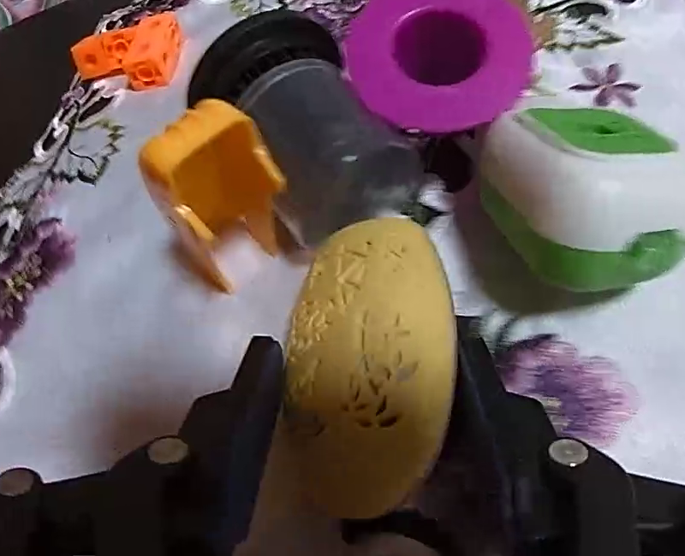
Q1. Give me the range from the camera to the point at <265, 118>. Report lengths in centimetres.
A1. It's 14.2 centimetres away.

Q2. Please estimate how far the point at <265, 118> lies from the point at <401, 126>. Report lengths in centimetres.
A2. Looks like 3.8 centimetres.

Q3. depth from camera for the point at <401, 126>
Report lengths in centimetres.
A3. Somewhere near 13.6 centimetres.

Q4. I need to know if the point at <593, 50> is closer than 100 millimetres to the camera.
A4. No.

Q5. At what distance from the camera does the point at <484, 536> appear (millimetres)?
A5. The camera is 107 millimetres from the point at <484, 536>.

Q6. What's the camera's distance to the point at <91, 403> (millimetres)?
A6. Somewhere near 146 millimetres.

